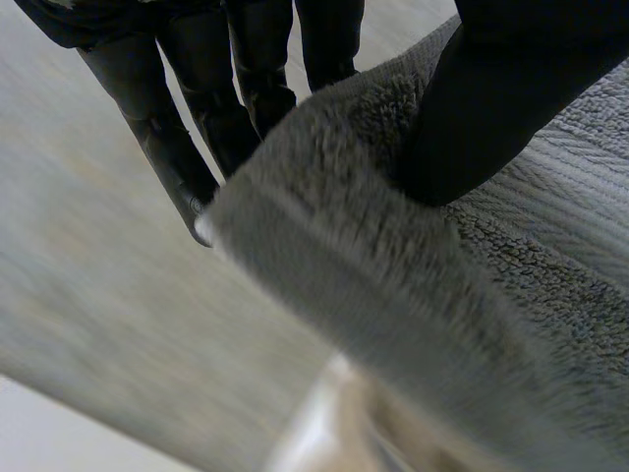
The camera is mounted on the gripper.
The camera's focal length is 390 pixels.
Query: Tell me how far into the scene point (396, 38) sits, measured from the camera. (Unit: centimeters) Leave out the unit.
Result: 60.4
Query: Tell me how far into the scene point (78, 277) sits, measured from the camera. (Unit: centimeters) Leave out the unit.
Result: 49.5
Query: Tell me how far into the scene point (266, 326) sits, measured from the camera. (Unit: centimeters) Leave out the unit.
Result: 56.2
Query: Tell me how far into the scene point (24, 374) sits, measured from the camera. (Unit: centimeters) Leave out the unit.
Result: 48.2
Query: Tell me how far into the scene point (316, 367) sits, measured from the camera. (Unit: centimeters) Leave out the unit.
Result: 58.4
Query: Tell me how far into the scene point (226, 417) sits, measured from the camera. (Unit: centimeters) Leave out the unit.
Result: 55.0
